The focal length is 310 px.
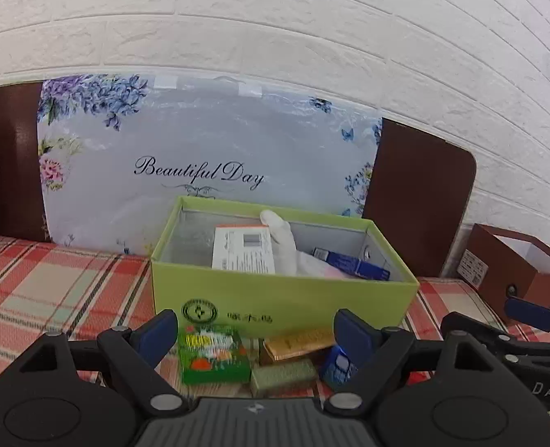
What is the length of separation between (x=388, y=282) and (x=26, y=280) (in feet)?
1.422

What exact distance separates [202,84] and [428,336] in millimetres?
434

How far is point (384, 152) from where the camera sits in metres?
0.407

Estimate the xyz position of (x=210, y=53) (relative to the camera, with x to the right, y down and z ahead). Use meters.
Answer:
(-0.079, -0.220, 0.344)

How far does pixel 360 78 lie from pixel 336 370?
0.367m

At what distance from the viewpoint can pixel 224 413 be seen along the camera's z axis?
0.177ft

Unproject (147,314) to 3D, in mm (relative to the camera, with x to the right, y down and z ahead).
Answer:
(-138, 99, 300)

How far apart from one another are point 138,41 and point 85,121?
0.126 m

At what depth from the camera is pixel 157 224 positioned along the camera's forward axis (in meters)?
0.404

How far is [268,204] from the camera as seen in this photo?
0.413 m

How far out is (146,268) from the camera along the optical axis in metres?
0.380

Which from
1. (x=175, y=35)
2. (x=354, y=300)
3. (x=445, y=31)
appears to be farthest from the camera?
(x=445, y=31)

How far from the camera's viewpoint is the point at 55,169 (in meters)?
0.341

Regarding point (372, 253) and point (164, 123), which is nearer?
point (164, 123)

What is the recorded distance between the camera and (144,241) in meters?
0.411

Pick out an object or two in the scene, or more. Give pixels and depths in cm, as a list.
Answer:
- plaid tablecloth (26, 290): 27.5 cm
- brown panel (419, 200): 44.5 cm

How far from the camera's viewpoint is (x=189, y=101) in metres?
0.345

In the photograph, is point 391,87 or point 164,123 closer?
point 164,123
